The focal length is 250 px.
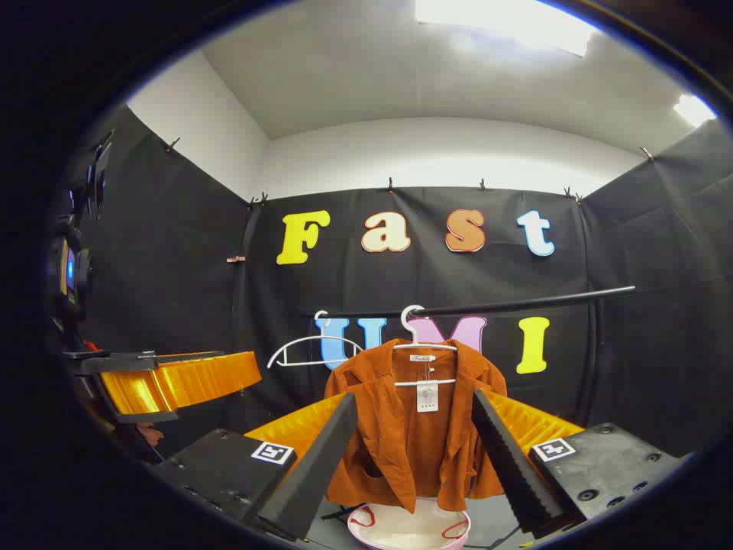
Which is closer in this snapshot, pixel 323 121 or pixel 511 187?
pixel 511 187

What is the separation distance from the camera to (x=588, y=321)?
0.784 m

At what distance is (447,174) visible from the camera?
1.576 meters

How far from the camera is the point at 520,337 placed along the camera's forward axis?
85.5 cm

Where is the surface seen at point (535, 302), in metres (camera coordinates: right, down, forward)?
(0.266, 0.050, 0.316)

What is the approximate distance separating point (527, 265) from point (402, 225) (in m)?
0.635

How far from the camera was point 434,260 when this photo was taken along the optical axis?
1046 millimetres

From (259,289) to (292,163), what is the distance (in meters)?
1.389

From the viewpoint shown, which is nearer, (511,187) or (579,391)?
(579,391)

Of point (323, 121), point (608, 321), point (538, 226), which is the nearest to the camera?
point (608, 321)

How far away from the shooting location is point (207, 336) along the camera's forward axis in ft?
2.800

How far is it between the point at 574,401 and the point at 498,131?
2.461 meters

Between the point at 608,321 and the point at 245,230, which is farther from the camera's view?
the point at 245,230

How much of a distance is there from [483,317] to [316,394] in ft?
2.751

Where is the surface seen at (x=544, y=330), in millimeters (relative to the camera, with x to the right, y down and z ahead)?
(768, 279, 835)

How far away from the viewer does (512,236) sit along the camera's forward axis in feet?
3.303

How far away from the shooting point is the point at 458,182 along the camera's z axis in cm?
119.4

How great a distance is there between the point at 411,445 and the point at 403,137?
2240 mm

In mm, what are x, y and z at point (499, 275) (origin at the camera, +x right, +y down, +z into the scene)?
(590, -1, 968)

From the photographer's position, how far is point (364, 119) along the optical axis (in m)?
1.876

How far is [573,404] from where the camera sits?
26.36 inches

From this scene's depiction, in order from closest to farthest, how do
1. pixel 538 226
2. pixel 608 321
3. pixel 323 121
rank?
1. pixel 608 321
2. pixel 538 226
3. pixel 323 121

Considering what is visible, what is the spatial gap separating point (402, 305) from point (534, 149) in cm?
203.3
